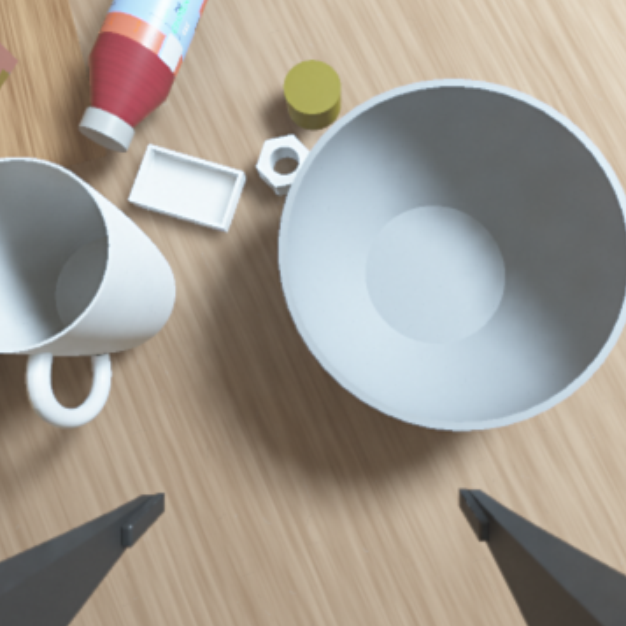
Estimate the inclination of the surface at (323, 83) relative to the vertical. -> 90°
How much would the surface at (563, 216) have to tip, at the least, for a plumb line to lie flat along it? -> 35°
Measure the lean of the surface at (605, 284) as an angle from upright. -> 14°
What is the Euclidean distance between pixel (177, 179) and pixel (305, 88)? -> 10.6 cm
